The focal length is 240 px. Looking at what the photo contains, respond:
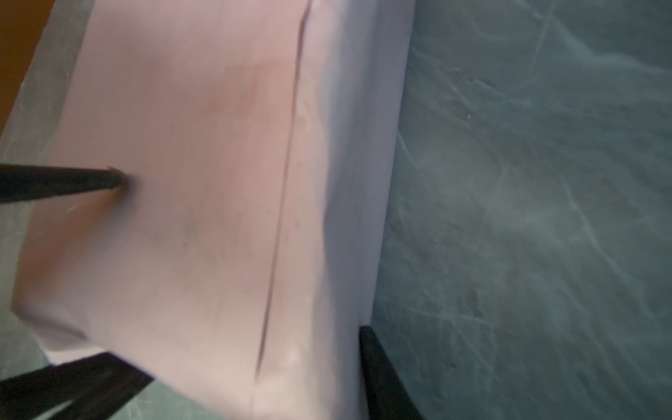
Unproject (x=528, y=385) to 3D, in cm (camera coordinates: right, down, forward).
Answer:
(7.3, 6.2, 8.6)

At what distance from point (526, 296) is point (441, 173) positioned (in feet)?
0.183

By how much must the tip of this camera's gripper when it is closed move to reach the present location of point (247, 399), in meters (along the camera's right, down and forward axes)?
(-0.018, -0.008, -0.040)

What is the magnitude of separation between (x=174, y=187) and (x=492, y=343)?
0.126 metres

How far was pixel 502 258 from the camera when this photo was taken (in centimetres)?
9.5

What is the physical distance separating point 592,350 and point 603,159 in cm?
6.5

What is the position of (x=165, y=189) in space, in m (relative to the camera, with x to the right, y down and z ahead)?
(-0.051, -0.004, 0.073)

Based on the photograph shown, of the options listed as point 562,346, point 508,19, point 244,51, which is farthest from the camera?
point 508,19

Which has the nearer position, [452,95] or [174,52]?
[174,52]

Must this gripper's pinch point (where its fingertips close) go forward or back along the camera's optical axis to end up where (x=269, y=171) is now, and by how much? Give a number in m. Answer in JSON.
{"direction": "back", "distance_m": 0.040}

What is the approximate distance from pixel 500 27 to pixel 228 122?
13.0 centimetres

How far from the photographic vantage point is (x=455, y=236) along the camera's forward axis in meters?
0.103

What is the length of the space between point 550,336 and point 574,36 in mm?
114

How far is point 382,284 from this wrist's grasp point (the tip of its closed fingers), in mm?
35

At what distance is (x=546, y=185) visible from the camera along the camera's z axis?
0.308 feet

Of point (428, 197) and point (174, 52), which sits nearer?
point (174, 52)

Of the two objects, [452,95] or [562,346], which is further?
[452,95]

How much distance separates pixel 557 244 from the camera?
0.090 metres

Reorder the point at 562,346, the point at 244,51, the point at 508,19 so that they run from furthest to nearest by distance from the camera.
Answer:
the point at 508,19 → the point at 562,346 → the point at 244,51

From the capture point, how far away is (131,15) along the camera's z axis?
0.097 m

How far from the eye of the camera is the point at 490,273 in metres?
0.096

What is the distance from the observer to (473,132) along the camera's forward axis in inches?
4.23

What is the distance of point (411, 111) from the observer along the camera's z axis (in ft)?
0.394

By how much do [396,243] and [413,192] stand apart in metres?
0.024

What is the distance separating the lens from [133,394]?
70 mm

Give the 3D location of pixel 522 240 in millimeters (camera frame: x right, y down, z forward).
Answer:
(77, 14, 94)

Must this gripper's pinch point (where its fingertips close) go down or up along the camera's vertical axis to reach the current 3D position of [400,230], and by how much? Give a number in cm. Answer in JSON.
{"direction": "up", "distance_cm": 3.8}
